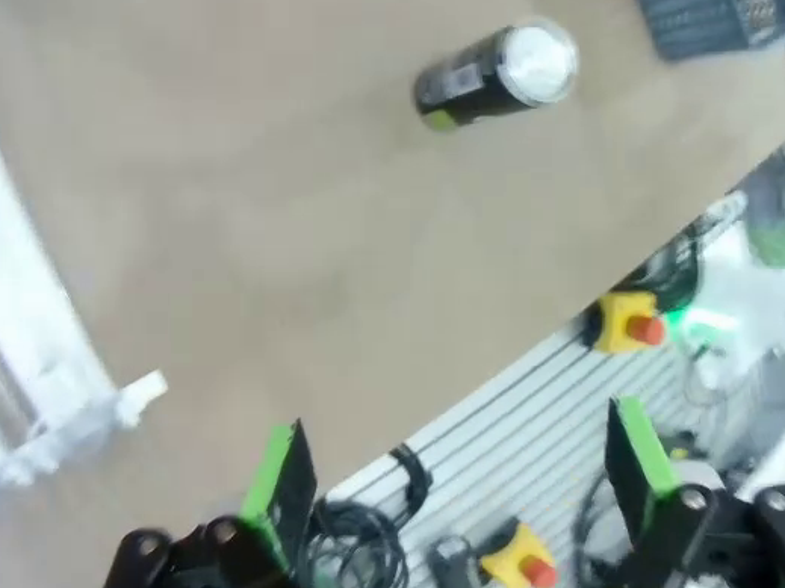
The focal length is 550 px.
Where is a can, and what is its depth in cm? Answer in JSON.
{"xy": [519, 70], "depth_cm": 31.3}
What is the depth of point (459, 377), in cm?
47.6
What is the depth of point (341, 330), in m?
0.425
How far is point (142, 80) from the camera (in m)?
0.340
